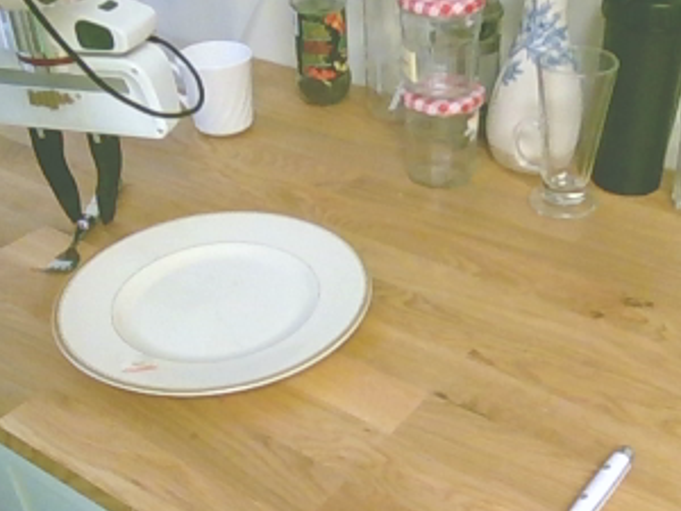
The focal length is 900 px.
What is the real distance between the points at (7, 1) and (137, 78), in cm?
12.7
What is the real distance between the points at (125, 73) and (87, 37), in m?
0.040
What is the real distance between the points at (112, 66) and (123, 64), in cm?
1.2
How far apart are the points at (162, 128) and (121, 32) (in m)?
0.086
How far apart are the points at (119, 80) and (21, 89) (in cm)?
9.5
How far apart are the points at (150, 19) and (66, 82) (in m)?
0.092
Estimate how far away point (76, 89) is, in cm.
76.9
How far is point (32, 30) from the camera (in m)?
0.718
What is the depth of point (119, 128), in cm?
78.2
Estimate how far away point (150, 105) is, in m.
0.758
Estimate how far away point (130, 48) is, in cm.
72.8
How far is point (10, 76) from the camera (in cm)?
77.8
